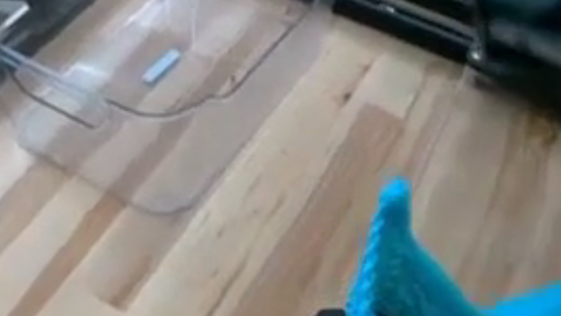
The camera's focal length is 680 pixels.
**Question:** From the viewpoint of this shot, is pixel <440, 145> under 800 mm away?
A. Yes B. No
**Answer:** A

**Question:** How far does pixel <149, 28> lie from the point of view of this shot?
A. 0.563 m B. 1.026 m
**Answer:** A

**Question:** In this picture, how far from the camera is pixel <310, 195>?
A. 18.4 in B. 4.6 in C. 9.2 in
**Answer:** A

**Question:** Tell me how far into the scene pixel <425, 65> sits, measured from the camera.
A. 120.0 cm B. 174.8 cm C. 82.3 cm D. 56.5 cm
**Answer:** D

